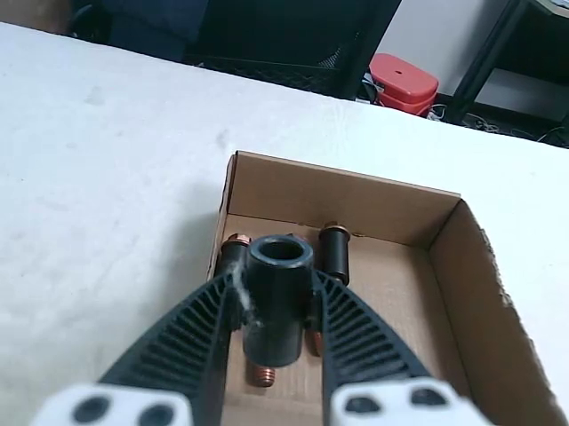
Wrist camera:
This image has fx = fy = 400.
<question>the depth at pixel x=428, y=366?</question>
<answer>Pixel x=428, y=366 sits about 23.3 cm away.</answer>
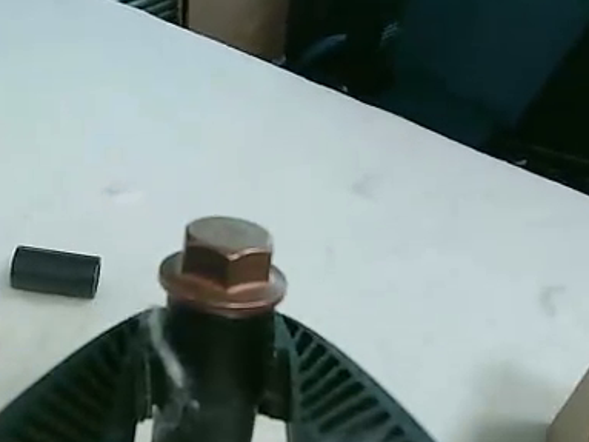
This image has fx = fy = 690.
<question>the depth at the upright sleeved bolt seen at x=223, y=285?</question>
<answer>The upright sleeved bolt seen at x=223, y=285 sits about 11.3 cm away.</answer>
